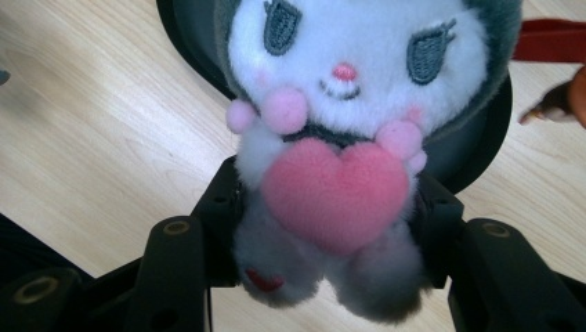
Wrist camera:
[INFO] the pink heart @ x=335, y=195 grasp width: 3.1 cm
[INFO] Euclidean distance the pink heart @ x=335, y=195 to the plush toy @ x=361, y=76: 2.7 cm
